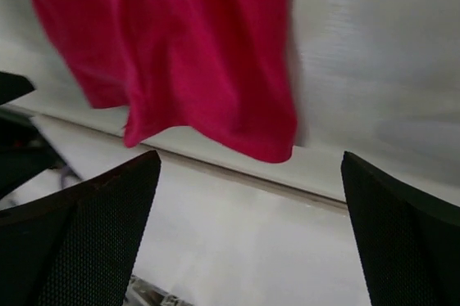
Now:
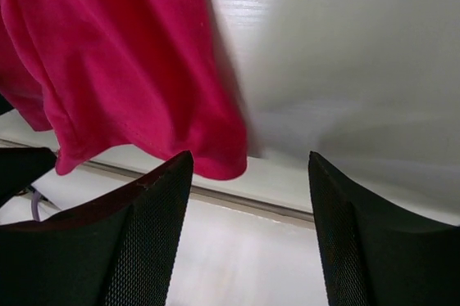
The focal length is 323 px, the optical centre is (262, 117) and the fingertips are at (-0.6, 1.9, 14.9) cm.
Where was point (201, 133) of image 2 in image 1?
[260, 121]
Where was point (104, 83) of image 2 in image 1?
[180, 70]
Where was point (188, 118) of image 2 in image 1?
[251, 106]
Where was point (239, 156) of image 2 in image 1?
[287, 144]
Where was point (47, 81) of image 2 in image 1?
[137, 64]
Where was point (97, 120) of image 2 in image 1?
[167, 101]
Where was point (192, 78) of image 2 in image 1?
[261, 69]
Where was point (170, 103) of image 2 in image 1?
[241, 90]
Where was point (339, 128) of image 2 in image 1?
[385, 126]
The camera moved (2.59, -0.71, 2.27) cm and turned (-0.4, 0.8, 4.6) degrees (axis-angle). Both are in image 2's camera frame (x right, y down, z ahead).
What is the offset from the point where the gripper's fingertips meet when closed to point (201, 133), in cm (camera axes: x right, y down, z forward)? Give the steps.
In image 1: (260, 121)
Lens distortion: small
Without the rotation = (260, 121) rotated by (0.4, -0.8, -4.6) degrees = (256, 119)
Parallax in x = 256 − 201 = 55 px
Pixels from centre = 256 − 262 = -6 px
Depth = (focal length × move right − pixels from centre × move ahead) / parallax = (323 × 2.59 − (-6) × 2.27) / 55 = (836.57 − (-13.62)) / 55 = 850.19 / 55 = 15.5 cm
Right of the camera = (x − centre x) × depth / focal length = (201 − 262) × 15.5 / 323 = -2.9 cm
Down from the camera = (y − centre y) × depth / focal length = (133 − 117) × 15.5 / 323 = 0.8 cm
From the fingertips = (right, down, depth) − fingertips = (-2.9, 0.8, 15.5) − (-0.6, 1.9, 14.9) = (-2.3, -1.1, 0.6) cm
Between the fingers? maybe
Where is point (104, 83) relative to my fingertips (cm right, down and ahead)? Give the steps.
In image 1: (180, 70)
Lens distortion: small
Without the rotation = (180, 70) rotated by (0.4, -0.8, -4.6) degrees = (171, 74)
Parallax in x = 171 − 104 = 67 px
Pixels from centre = 171 − 262 = -91 px
Depth = (focal length × move right − pixels from centre × move ahead) / parallax = (323 × 2.59 − (-91) × 2.27) / 67 = (836.57 − (-206.57)) / 67 = 1043.14 / 67 = 15.6 cm
Right of the camera = (x − centre x) × depth / focal length = (104 − 262) × 15.6 / 323 = -7.6 cm
Down from the camera = (y − centre y) × depth / focal length = (83 − 117) × 15.6 / 323 = -1.6 cm
From the fingertips = (right, down, depth) − fingertips = (-7.6, -1.6, 15.6) − (-0.6, 1.9, 14.9) = (-7.0, -3.5, 0.7) cm
Between the fingers? no
